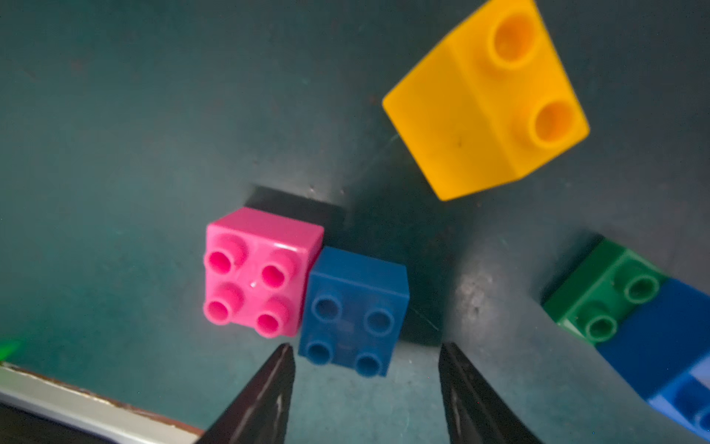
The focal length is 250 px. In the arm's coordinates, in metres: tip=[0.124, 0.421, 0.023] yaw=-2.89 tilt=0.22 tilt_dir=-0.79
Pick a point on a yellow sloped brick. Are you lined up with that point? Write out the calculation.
Yellow sloped brick: pixel (484, 104)
Going straight down, the gripper lands at: (363, 337)
Error right in the picture ≈ 0.027 m
Error up in the picture ≈ 0.083 m
Picture right, in the arm's axes = (cos(yaw), sin(yaw)) = (cos(-2.89), sin(-2.89)) = (-0.969, -0.249)
Picture up, in the arm's axes = (-sin(yaw), cos(yaw)) = (0.249, -0.969)
Move = error right · picture right + error up · picture up = 0.027 · (-0.969, -0.249) + 0.083 · (0.249, -0.969) = (-0.005, -0.087) m
Goal = tip + move = (0.124, 0.421) + (-0.005, -0.087) = (0.119, 0.334) m
Length of the move = √((-0.005)² + (-0.087)²) = 0.087 m
Lined up (within 0.02 m)? 0.087 ≥ 0.02, so no
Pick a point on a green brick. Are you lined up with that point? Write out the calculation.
Green brick: pixel (607, 303)
Going straight down, the gripper lands at: (363, 337)
Error right in the picture ≈ 0.082 m
Error up in the picture ≈ 0.029 m
Picture right, in the arm's axes = (cos(yaw), sin(yaw)) = (cos(-2.89), sin(-2.89)) = (-0.969, -0.249)
Picture up, in the arm's axes = (-sin(yaw), cos(yaw)) = (0.249, -0.969)
Move = error right · picture right + error up · picture up = 0.082 · (-0.969, -0.249) + 0.029 · (0.249, -0.969) = (-0.072, -0.049) m
Goal = tip + move = (0.124, 0.421) + (-0.072, -0.049) = (0.052, 0.372) m
Length of the move = √((-0.072)² + (-0.049)²) = 0.087 m
Lined up (within 0.02 m)? 0.087 ≥ 0.02, so no
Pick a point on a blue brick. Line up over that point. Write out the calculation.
Blue brick: pixel (354, 311)
Going straight down, the gripper lands at: (363, 337)
Error right in the picture ≈ -0.001 m
Error up in the picture ≈ 0.028 m
Picture right, in the arm's axes = (cos(yaw), sin(yaw)) = (cos(-2.89), sin(-2.89)) = (-0.969, -0.249)
Picture up, in the arm's axes = (-sin(yaw), cos(yaw)) = (0.249, -0.969)
Move = error right · picture right + error up · picture up = -0.001 · (-0.969, -0.249) + 0.028 · (0.249, -0.969) = (0.008, -0.027) m
Goal = tip + move = (0.124, 0.421) + (0.008, -0.027) = (0.132, 0.394) m
Length of the move = √(0.008² + (-0.027)²) = 0.028 m
Already lined up (within 0.02 m)? 0.028 ≥ 0.02, so no
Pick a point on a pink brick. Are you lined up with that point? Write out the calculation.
Pink brick: pixel (261, 273)
Going straight down, the gripper lands at: (363, 337)
Error right in the picture ≈ -0.029 m
Error up in the picture ≈ 0.039 m
Picture right, in the arm's axes = (cos(yaw), sin(yaw)) = (cos(-2.89), sin(-2.89)) = (-0.969, -0.249)
Picture up, in the arm's axes = (-sin(yaw), cos(yaw)) = (0.249, -0.969)
Move = error right · picture right + error up · picture up = -0.029 · (-0.969, -0.249) + 0.039 · (0.249, -0.969) = (0.038, -0.031) m
Goal = tip + move = (0.124, 0.421) + (0.038, -0.031) = (0.162, 0.390) m
Length of the move = √(0.038² + (-0.031)²) = 0.049 m
Lined up (within 0.02 m)? 0.049 ≥ 0.02, so no
